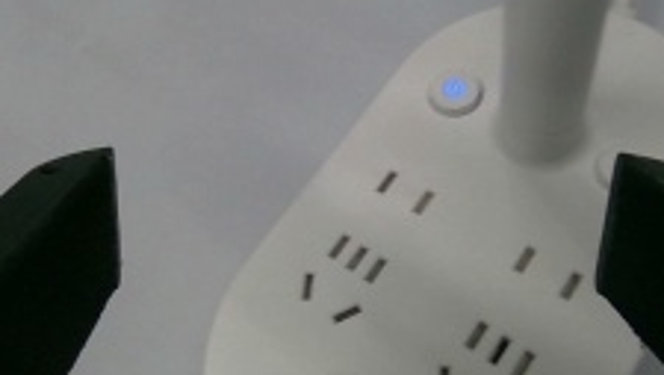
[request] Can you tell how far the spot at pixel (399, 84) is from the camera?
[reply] 203 mm.
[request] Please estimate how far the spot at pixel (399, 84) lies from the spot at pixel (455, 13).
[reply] 61 mm.
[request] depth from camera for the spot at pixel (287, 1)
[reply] 268 mm.
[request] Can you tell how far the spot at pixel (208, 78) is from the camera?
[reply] 260 mm.
